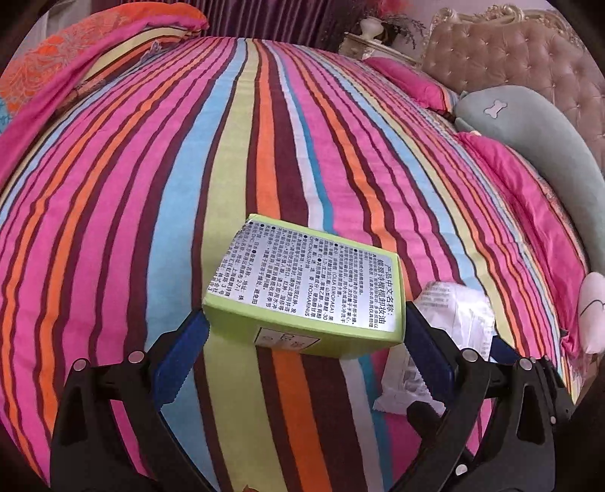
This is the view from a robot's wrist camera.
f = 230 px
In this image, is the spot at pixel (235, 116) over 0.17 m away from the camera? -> Yep.
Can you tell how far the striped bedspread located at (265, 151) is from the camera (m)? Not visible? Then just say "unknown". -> 0.215
